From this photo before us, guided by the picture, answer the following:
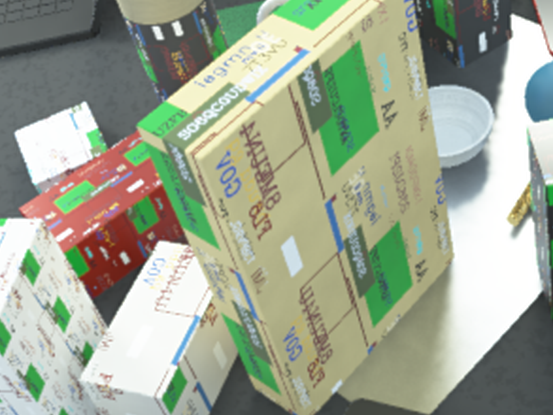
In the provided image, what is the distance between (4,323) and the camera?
676 mm

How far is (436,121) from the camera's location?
0.93 metres

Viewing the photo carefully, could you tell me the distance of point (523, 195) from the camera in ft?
2.75

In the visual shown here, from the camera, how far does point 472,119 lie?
0.92 metres

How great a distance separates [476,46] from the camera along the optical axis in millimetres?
973

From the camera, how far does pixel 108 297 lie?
35.12 inches

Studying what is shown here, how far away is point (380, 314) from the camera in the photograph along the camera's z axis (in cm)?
77.7

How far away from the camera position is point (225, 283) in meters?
0.67
